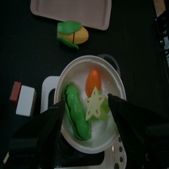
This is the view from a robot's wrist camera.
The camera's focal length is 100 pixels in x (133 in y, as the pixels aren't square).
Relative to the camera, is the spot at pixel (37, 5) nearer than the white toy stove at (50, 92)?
No
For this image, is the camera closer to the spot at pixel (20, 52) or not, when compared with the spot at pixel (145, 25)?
Yes
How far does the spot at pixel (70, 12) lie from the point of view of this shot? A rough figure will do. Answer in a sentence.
Along the camera's viewing axis, the spot at pixel (70, 12) is 31 centimetres out.
